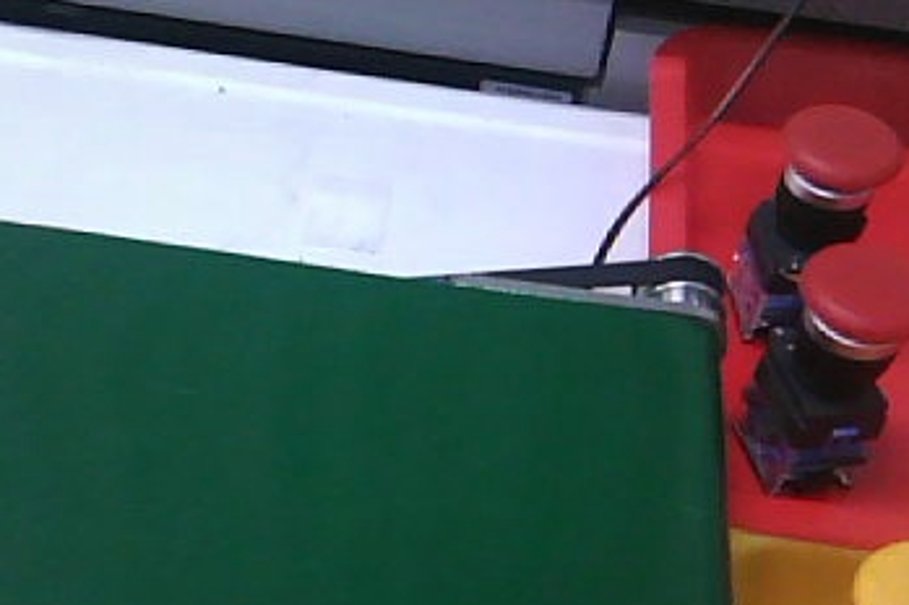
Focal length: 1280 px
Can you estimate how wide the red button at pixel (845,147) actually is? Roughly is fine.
3 cm
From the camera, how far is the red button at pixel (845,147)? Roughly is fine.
40 cm
